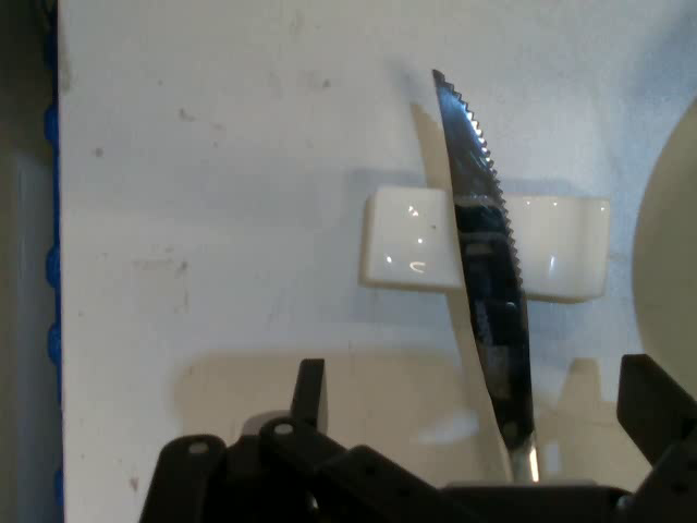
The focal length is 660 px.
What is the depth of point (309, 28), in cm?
22.5
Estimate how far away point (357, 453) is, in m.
0.112
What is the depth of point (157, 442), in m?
0.228
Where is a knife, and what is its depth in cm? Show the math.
Location: (485, 234)
Endpoints: (465, 279), (519, 270)
Size in pixels = sqrt((519 - 465)**2 + (279 - 270)**2) = 55 px
Real size ~ 1.6 cm
Distance from the camera = focal length * real size / size in pixels = 660 * 1.6 / 55 = 19.2 cm
